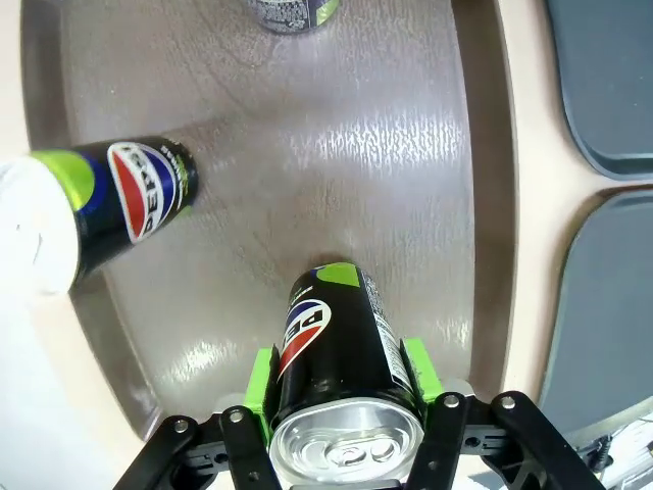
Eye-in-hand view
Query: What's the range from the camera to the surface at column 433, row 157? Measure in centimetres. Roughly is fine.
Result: 20 centimetres
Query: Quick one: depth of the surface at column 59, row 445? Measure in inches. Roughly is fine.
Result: 12 inches
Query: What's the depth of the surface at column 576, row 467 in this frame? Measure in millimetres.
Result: 65 millimetres
